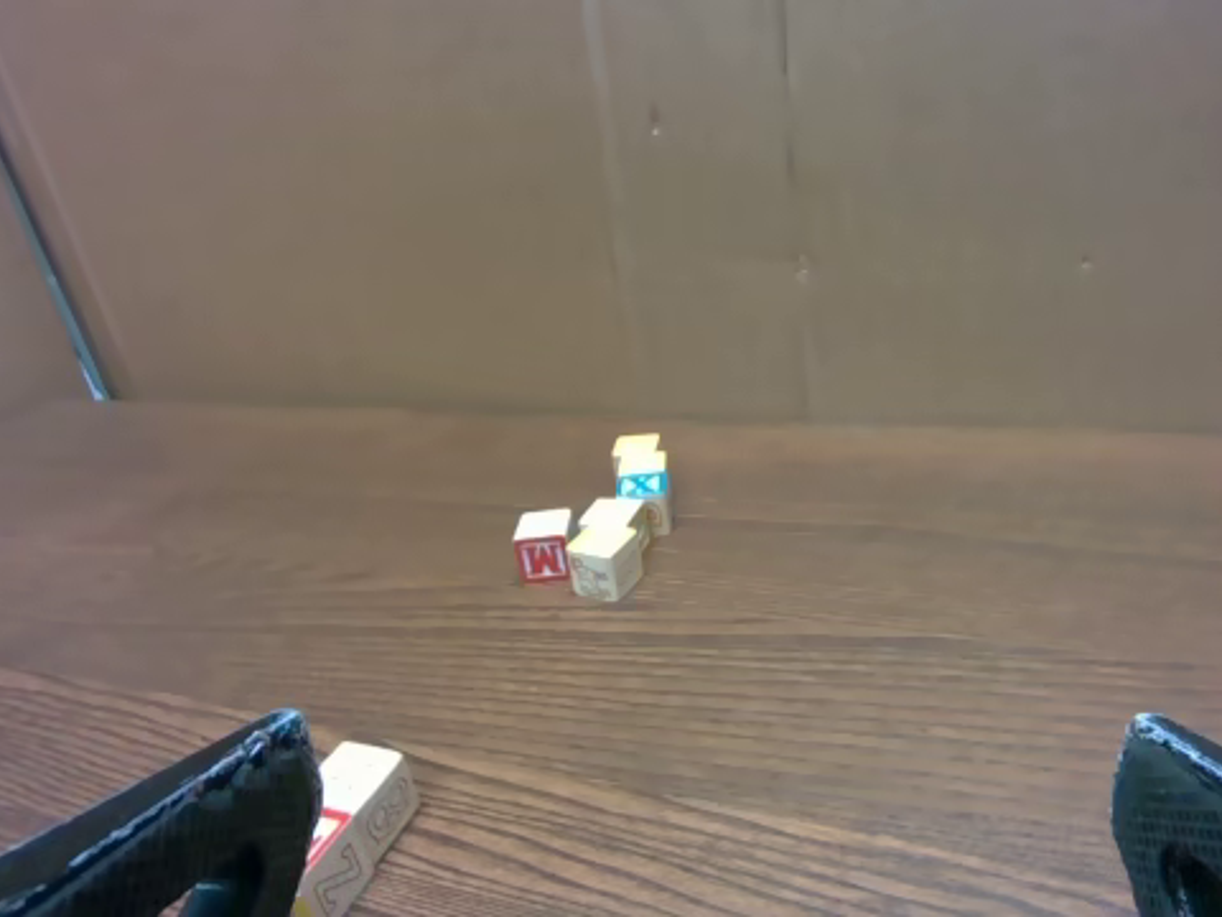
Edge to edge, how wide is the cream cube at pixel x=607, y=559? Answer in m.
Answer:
A grasp on the cream cube at pixel x=607, y=559 requires a jaw opening of about 0.038 meters.
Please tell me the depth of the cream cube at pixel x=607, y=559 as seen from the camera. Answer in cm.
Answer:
From the lens, the cream cube at pixel x=607, y=559 is about 44.1 centimeters away.
